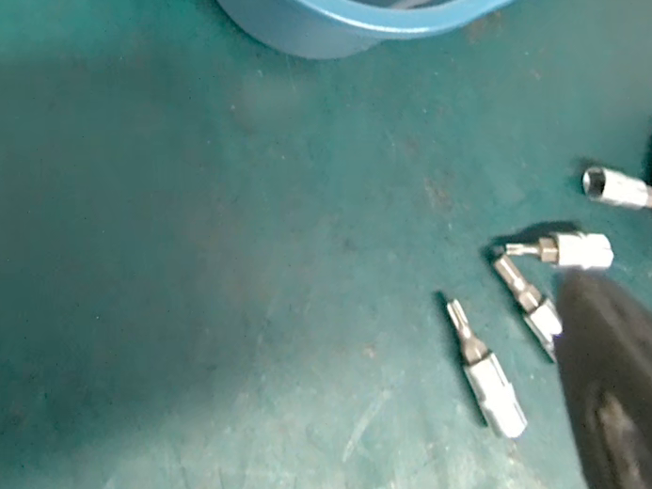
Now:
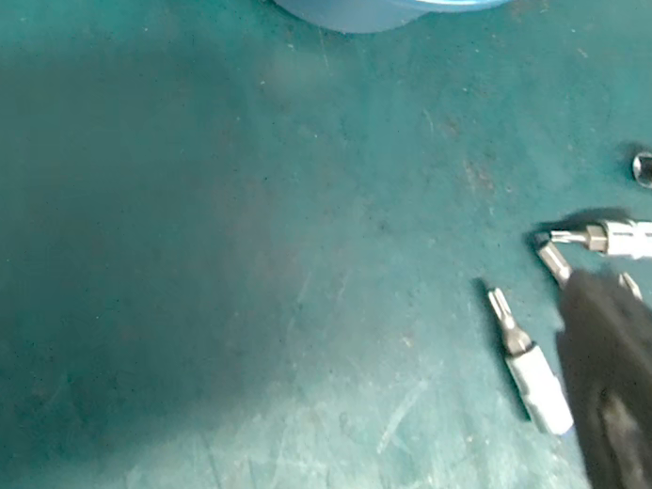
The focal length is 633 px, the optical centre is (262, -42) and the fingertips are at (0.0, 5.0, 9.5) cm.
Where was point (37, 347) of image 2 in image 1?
[14, 367]
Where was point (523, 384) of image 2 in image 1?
[480, 391]
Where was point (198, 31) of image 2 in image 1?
[171, 59]
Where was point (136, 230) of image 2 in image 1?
[111, 252]
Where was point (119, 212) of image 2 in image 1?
[94, 234]
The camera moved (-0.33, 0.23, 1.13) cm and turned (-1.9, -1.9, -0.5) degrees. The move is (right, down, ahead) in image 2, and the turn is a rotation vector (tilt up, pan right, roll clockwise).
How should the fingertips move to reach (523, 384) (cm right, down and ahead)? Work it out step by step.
Match in image 1: (480, 391)
Lens distortion: small
Corrected for the turn = (480, 391) rotated by (1.9, 1.9, 0.5) degrees = (495, 368)
Disparity in x = 495 - 523 = -28 px
Pixels from centre = 495 - 262 = 233 px
Depth = (focal length * move right - pixels from centre * move ahead) / disparity = (633 * (-0.33) - 233 * 1.13) / (-28) = (-208.89 - 263.29) / (-28) = -472.18 / (-28) = 16.9 cm
Right of the camera ≈ 7.0 cm
Down from the camera ≈ 10.7 cm
Offset = (right, down, depth) - fingertips = (7.0, 10.7, 16.9) - (0.0, 5.0, 9.5) = (7.0, 5.7, 7.4) cm
Is that point where the fingertips would close? no
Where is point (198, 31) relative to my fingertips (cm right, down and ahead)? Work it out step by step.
Match in image 1: (171, 59)
Lens distortion: small
Corrected for the turn = (171, 59) rotated by (1.9, 1.9, 0.5) degrees = (192, 37)
Disparity in x = 192 - 198 = -6 px, too small to triangulate
Depth by eye ≈ 18.9 cm
Right of the camera ≈ -1.9 cm
Down from the camera ≈ 2.0 cm
Offset = (right, down, depth) - fingertips = (-1.9, 2.0, 18.9) - (0.0, 5.0, 9.5) = (-1.9, -3.0, 9.4) cm
Is that point where the fingertips would close? no
